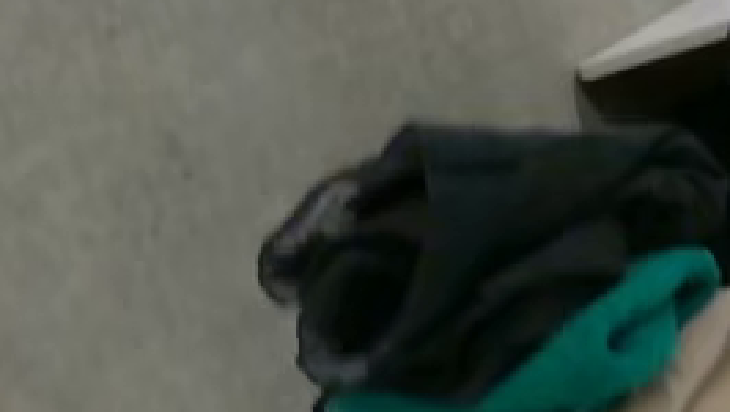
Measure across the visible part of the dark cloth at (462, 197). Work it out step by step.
Real size ≈ 13.1 cm
Edges: (414, 126), (553, 330)
Size in the image = √((553 - 414)² + (330 - 126)²) = 247 px
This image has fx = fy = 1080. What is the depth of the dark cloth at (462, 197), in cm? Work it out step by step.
Depth = focal length × real size / size in the image = 1080 × 13.1 / 247 = 57.3 cm
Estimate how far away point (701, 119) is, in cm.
179.1
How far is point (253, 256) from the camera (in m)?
1.047
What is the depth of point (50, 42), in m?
0.905
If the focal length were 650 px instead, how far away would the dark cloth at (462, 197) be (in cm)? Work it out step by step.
Depth = focal length × real size / size in the image = 650 × 13.1 / 247 = 34.5 cm
